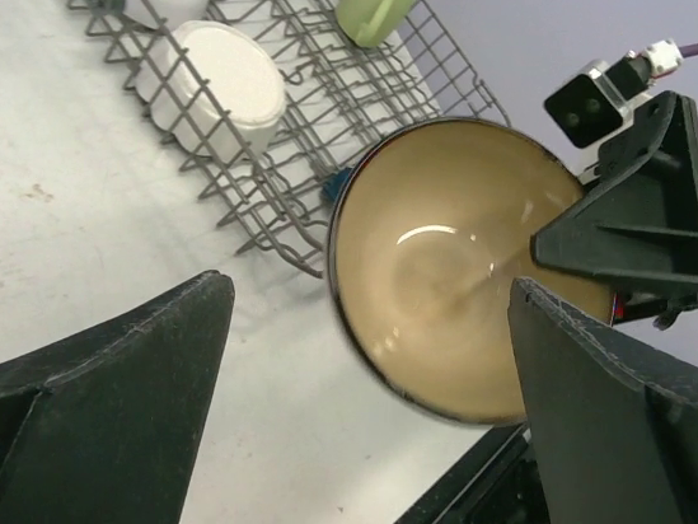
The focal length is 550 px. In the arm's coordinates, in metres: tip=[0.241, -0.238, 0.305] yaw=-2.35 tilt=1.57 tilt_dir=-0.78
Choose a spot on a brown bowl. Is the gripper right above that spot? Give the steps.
Brown bowl: pixel (458, 187)
Where the gripper would land: (58, 487)
Gap right in the image ≈ 0.073 m
Gap up in the image ≈ 0.100 m
Image right, in the arm's axes = (cos(yaw), sin(yaw)) = (cos(-2.35), sin(-2.35)) = (-0.703, -0.711)
Image up, in the arm's axes = (-sin(yaw), cos(yaw)) = (0.711, -0.703)
Move = gap right × image right + gap up × image up = 0.073 × (-0.703, -0.711) + 0.100 × (0.711, -0.703) = (0.020, -0.122) m
Target = tip + move = (0.241, -0.238) + (0.020, -0.122) = (0.261, -0.360) m
Length of the move = √(0.020² + (-0.122)²) = 0.124 m
Lined up (within 0.02 m)? 0.124 ≥ 0.02, so no
